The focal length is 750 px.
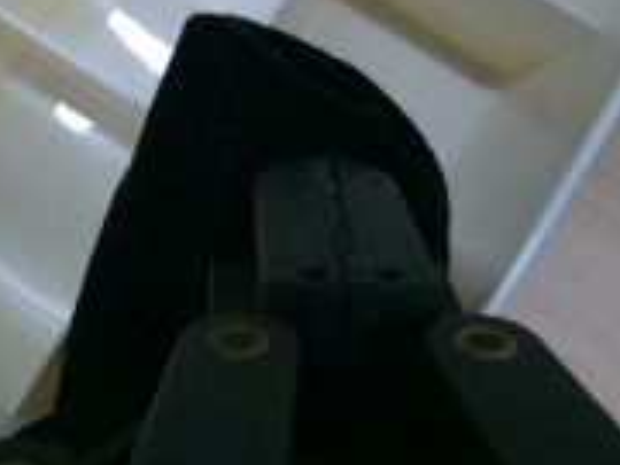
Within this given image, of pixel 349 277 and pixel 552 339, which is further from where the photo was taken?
pixel 552 339

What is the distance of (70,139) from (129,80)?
0.071 ft

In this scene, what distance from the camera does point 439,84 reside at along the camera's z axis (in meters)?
0.197

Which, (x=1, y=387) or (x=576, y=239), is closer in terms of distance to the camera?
(x=1, y=387)

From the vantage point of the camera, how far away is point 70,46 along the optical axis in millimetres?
190

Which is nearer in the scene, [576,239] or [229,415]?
[229,415]

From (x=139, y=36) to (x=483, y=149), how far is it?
3.69 inches

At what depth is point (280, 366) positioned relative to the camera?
0.223 ft

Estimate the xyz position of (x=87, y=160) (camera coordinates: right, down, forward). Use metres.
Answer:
(-0.058, -0.019, 0.190)

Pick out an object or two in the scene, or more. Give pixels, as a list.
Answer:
- cloth (215, 173)
- tray (528, 136)

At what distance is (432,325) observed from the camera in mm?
77

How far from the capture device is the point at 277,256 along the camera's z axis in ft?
0.276

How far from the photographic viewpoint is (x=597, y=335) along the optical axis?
20.2cm

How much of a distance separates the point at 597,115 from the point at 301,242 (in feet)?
0.211

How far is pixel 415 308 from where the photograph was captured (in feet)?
0.264

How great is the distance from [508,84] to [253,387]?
0.149 m

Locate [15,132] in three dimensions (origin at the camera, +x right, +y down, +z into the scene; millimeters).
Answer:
(-77, -26, 188)

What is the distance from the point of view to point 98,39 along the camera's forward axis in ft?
0.624
